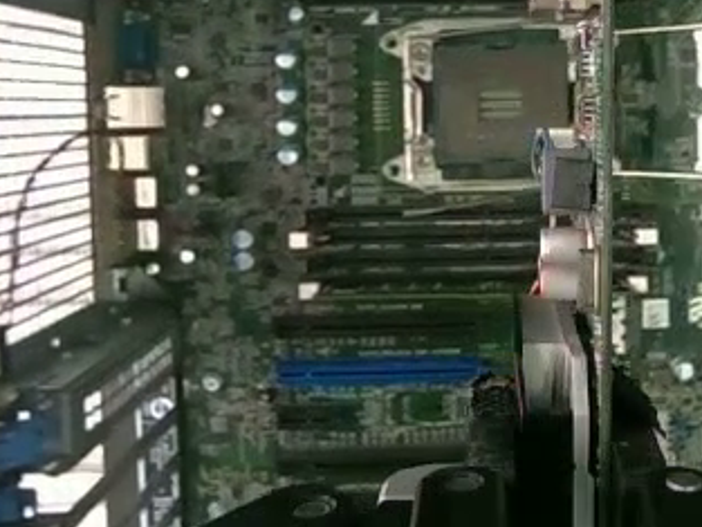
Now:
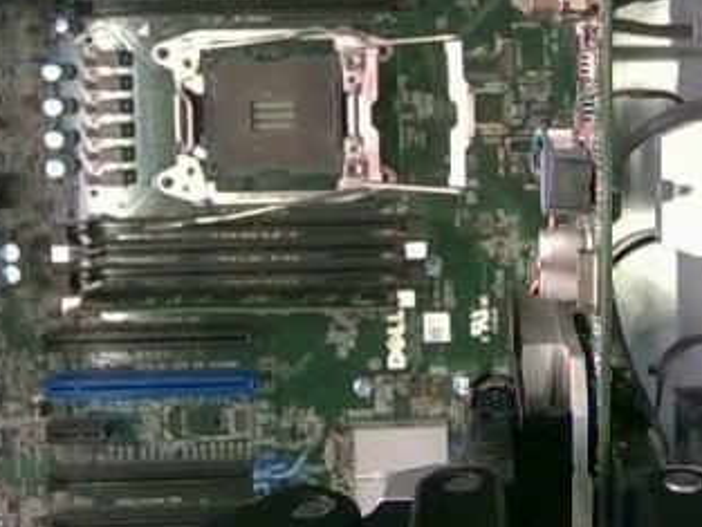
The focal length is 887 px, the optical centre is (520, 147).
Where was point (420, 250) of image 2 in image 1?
[651, 236]
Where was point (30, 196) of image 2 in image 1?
[257, 183]
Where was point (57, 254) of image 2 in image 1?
[292, 241]
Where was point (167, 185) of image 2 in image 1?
[394, 172]
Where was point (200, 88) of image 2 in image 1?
[429, 77]
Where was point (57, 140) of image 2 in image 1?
[289, 127]
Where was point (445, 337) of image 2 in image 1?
[663, 323]
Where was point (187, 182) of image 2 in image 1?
[414, 170]
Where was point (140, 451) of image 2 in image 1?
[362, 437]
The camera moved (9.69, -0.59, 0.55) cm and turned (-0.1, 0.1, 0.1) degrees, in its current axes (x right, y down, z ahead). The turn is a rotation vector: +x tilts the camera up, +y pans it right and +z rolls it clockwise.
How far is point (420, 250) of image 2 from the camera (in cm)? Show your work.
Same point in image 1: (651, 236)
Lens distortion: small
Corrected for the turn = (651, 236) rotated by (0.1, -0.1, -0.1) degrees = (650, 234)
Parallax in x = 650 - 420 = 230 px
Pixels from centre = 650 - 520 = 130 px
Depth = (focal length · move right - pixels from centre · move ahead) / parallax = (887 · 9.69 - 130 · 0.55) / 230 = (8595.03 - 71.5) / 230 = 8523.53 / 230 = 37.1 cm
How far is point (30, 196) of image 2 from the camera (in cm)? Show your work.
Same point in image 1: (257, 183)
Lens distortion: small
Corrected for the turn = (257, 183) rotated by (0.1, -0.1, -0.1) degrees = (255, 182)
Parallax in x = 255 - 30 = 225 px
Pixels from centre = 255 - 520 = -265 px
Depth = (focal length · move right - pixels from centre · move ahead) / parallax = (887 · 9.69 - (-265) · 0.55) / 225 = (8595.03 - (-145.75)) / 225 = 8740.78 / 225 = 38.8 cm
